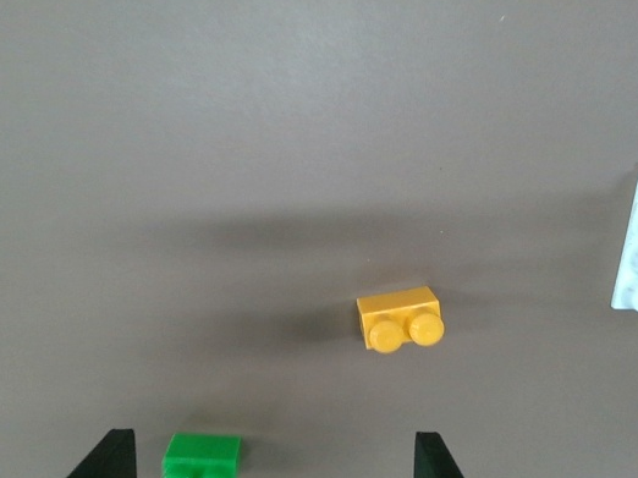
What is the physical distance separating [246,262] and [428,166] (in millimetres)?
168

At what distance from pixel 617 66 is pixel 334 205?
0.24m

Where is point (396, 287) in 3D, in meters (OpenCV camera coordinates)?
(0.066, 0.042, 0.408)

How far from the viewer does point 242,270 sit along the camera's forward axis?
0.40m

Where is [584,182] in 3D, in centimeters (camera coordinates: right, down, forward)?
(21.8, -4.6, 39.5)

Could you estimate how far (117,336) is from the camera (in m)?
0.41

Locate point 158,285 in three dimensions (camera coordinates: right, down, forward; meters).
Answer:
(-0.137, 0.040, 0.398)

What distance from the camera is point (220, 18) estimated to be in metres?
0.35

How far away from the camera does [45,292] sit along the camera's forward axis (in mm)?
394

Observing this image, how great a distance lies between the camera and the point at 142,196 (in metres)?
0.38

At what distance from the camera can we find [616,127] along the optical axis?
38.6cm

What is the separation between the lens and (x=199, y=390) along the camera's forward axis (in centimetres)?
42.1

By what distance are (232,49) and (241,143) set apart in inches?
2.71

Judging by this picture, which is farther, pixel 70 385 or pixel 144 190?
pixel 70 385

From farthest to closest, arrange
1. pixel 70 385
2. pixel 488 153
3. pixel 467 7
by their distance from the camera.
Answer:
pixel 70 385 → pixel 488 153 → pixel 467 7

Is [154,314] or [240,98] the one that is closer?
[240,98]

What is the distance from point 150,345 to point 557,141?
38.1 cm

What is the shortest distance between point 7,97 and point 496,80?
375 mm

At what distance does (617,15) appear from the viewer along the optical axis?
1.203 ft

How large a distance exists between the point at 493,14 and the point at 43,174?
0.37m

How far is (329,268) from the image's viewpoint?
1.315ft

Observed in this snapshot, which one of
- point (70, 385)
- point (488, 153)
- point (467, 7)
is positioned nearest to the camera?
point (467, 7)

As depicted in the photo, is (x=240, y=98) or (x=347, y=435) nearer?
(x=240, y=98)
